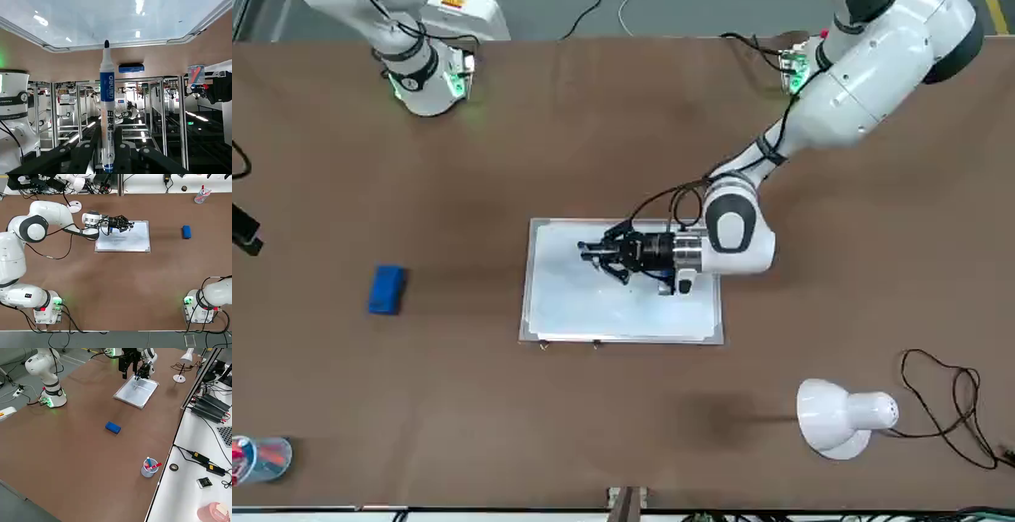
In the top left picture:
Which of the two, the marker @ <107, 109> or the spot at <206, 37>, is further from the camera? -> The spot at <206, 37>
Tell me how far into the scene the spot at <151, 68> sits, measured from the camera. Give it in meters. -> 0.702 meters
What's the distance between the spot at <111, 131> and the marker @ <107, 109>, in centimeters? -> 2.3 centimeters
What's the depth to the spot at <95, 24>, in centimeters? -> 20.7 centimeters
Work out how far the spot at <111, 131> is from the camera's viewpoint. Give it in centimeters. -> 13.7 centimeters
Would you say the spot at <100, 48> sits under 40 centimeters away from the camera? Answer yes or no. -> Yes
